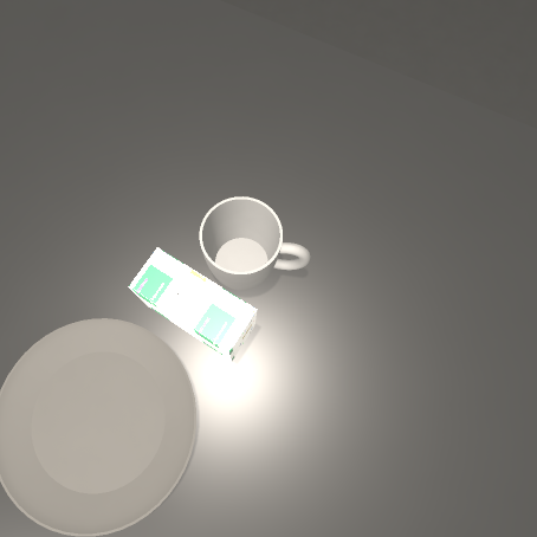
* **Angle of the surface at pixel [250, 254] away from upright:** 90 degrees
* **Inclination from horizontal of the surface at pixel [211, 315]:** 0 degrees
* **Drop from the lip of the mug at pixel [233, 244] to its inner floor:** 7.5cm
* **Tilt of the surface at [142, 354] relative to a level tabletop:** 21 degrees
